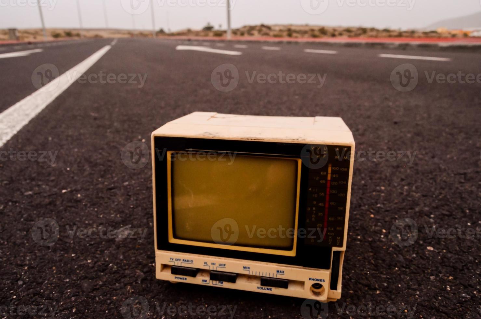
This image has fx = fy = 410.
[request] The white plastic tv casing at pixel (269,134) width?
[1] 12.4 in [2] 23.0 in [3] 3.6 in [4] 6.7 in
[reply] [4]
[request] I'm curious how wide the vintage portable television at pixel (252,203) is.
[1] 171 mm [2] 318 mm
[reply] [1]
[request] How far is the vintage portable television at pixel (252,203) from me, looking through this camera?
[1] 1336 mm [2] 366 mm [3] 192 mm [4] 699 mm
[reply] [2]
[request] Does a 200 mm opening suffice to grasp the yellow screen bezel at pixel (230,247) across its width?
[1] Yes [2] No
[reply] [1]
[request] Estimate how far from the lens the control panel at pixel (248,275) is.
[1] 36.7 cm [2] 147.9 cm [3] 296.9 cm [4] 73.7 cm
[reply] [1]
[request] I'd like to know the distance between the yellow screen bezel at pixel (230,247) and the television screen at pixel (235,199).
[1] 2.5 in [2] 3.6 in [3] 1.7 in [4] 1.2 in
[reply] [3]
